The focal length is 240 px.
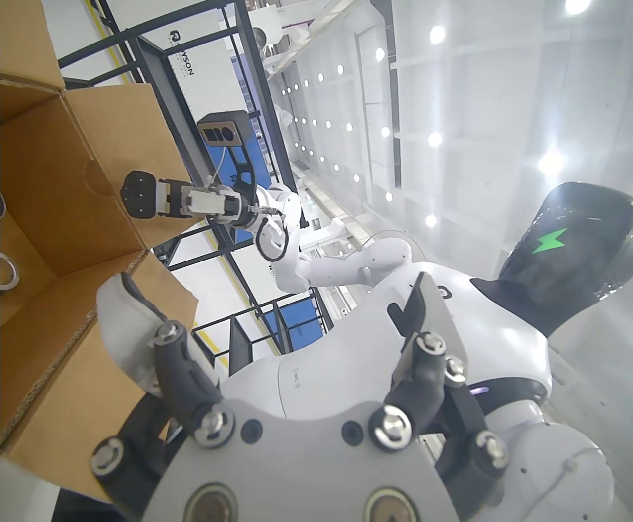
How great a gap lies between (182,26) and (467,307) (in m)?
3.16

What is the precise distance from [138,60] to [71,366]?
88.1 cm

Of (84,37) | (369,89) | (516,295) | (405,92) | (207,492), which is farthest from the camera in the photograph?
(369,89)

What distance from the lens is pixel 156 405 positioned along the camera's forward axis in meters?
0.08

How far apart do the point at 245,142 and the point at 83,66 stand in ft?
7.82

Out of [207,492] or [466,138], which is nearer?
[207,492]

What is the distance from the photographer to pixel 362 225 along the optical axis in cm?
641.7

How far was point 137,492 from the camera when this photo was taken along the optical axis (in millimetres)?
55

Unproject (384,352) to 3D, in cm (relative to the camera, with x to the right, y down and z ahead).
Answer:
(13.6, 14.3, 38.6)

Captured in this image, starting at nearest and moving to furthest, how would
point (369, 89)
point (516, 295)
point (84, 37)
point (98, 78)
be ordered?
point (516, 295) < point (98, 78) < point (84, 37) < point (369, 89)

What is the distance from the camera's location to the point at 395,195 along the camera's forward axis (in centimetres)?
538.1

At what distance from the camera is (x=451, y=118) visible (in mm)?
3669

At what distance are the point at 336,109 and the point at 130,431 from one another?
7.18 meters

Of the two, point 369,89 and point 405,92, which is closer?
point 405,92

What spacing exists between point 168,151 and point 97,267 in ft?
0.71

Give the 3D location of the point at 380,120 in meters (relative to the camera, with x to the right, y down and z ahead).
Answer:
(1.666, -3.105, 4.986)

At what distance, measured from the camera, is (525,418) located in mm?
283

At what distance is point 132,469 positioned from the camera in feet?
0.19

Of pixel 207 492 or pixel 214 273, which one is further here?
pixel 214 273

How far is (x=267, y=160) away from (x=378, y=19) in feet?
12.20

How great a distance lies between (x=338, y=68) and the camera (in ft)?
17.36

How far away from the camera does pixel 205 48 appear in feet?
7.05

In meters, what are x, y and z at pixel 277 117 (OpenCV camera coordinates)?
(-0.088, -0.521, 0.824)
